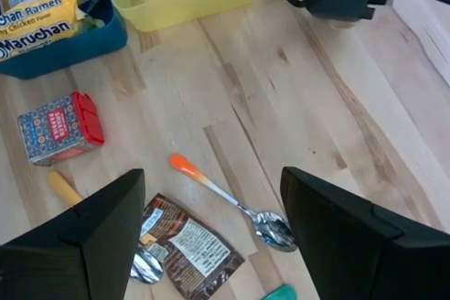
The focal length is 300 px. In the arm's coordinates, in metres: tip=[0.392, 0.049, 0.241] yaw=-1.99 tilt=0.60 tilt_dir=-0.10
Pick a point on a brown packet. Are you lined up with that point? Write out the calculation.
Brown packet: at (191, 246)
Spot straight below the gripper: (244, 191)
Gap right in the picture ≈ -0.060 m
Gap up in the picture ≈ -0.062 m
Picture right, in the arm's axes = (cos(yaw), sin(yaw)) = (cos(-1.99), sin(-1.99)) = (-0.407, -0.913)
Picture up, in the arm's axes = (-sin(yaw), cos(yaw)) = (0.913, -0.407)
Move = gap right · picture right + gap up · picture up = -0.060 · (-0.407, -0.913) + (-0.062) · (0.913, -0.407) = (-0.032, 0.080) m
Target = tip + move = (0.392, 0.049) + (-0.032, 0.080) = (0.360, 0.129) m
Length of the move = √((-0.032)² + 0.080²) = 0.086 m
Lined up (within 0.02 m)? 0.086 ≥ 0.02, so no
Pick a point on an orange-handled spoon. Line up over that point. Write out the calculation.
Orange-handled spoon: at (230, 202)
Spot straight below the gripper: (244, 191)
Gap right in the picture ≈ -0.017 m
Gap up in the picture ≈ -0.013 m
Picture right, in the arm's axes = (cos(yaw), sin(yaw)) = (cos(-1.99), sin(-1.99)) = (-0.407, -0.913)
Picture up, in the arm's axes = (-sin(yaw), cos(yaw)) = (0.913, -0.407)
Move = gap right · picture right + gap up · picture up = -0.017 · (-0.407, -0.913) + (-0.013) · (0.913, -0.407) = (-0.005, 0.021) m
Target = tip + move = (0.392, 0.049) + (-0.005, 0.021) = (0.387, 0.070) m
Length of the move = √((-0.005)² + 0.021²) = 0.022 m
Lined up to begin with (within 0.02 m)? 0.022 ≥ 0.02, so no
